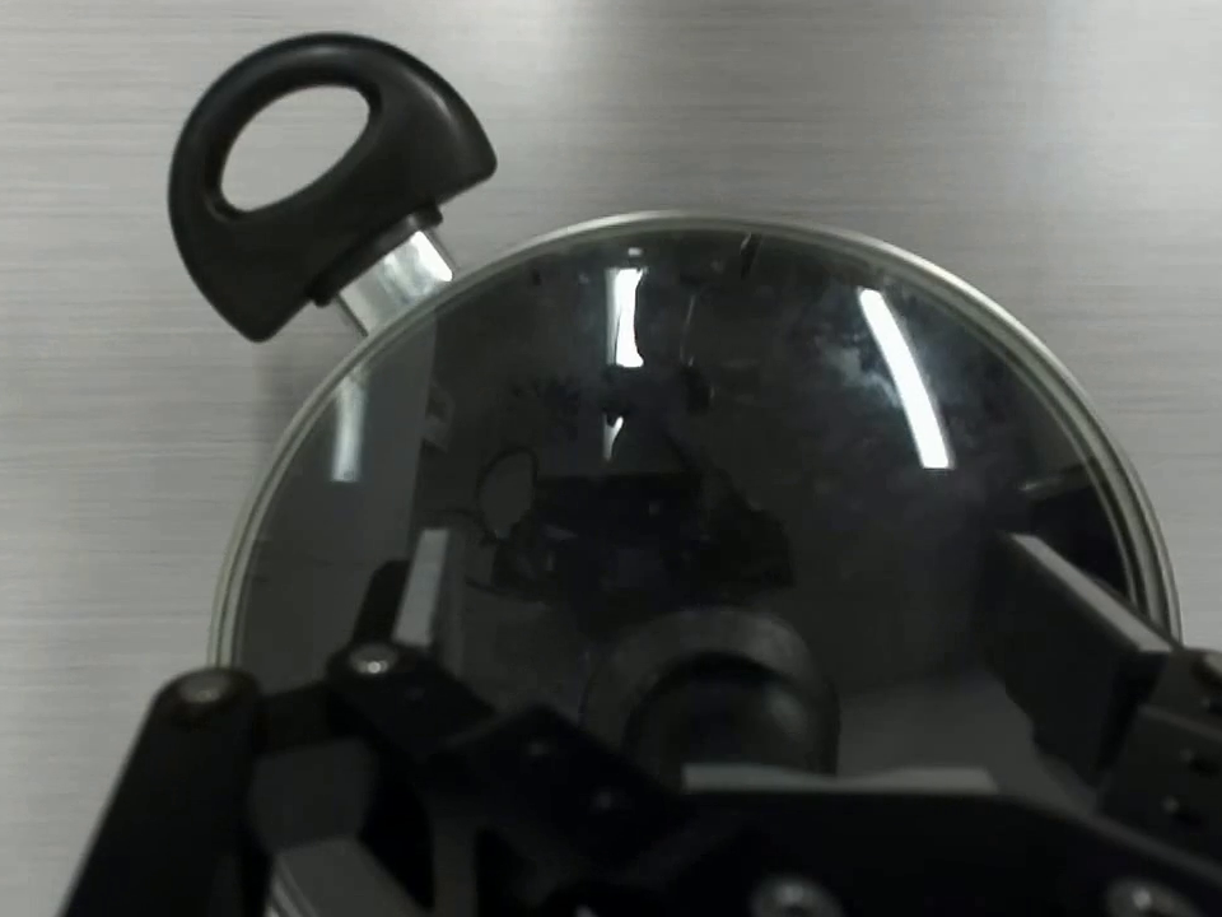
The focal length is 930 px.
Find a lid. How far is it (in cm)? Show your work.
Position in the image: (709, 431)
Endpoints: (307, 405), (1173, 602)
Apparent size = √((1173 − 307)² + (602 − 405)²) = 888 px
Actual size ≈ 22.3 cm
Depth = focal length × actual size ÷ apparent size = 930 × 22.3 ÷ 888 = 23.4 cm
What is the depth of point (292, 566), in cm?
24.4
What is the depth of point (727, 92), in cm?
33.8
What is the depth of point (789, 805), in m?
0.094
